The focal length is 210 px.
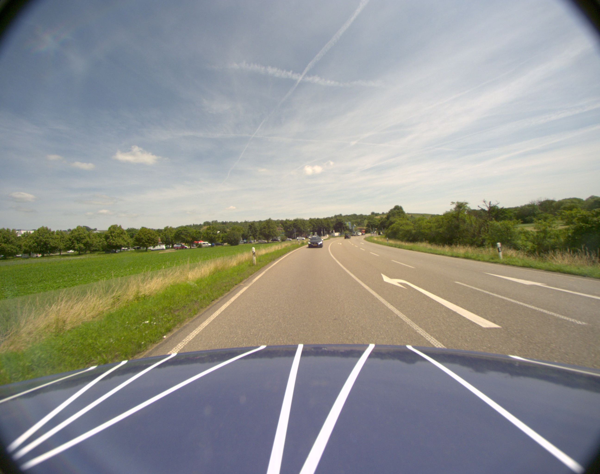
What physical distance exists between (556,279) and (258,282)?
33.7 feet

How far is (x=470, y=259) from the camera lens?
12.1 meters

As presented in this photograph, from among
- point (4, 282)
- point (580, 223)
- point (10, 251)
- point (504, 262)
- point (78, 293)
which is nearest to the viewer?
point (504, 262)

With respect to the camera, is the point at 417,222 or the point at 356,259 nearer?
the point at 356,259

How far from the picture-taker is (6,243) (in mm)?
77487

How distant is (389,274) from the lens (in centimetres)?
872

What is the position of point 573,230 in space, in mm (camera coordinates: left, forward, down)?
(-15687, 12142, -486)

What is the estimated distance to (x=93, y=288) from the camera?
1281 centimetres

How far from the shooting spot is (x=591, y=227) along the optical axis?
11.2 meters

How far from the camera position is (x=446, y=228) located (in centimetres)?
2767

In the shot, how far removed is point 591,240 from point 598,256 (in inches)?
49.6

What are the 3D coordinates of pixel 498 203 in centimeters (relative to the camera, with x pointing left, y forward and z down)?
(-2119, 2256, -383)

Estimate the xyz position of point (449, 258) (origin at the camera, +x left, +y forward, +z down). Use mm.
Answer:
(-9706, 13814, 1237)

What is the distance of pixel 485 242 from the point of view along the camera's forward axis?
21.8 metres

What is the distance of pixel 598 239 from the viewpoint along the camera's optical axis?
36.1ft

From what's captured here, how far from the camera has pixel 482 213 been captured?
22.9 m

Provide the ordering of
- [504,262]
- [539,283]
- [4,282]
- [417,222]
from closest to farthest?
[539,283] < [504,262] < [4,282] < [417,222]

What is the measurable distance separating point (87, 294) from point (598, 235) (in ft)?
87.1

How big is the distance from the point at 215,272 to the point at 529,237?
20999 mm

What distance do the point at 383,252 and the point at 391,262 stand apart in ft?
23.9

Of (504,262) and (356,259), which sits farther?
(356,259)

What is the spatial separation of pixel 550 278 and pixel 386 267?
215 inches

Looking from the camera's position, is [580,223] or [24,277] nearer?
[580,223]
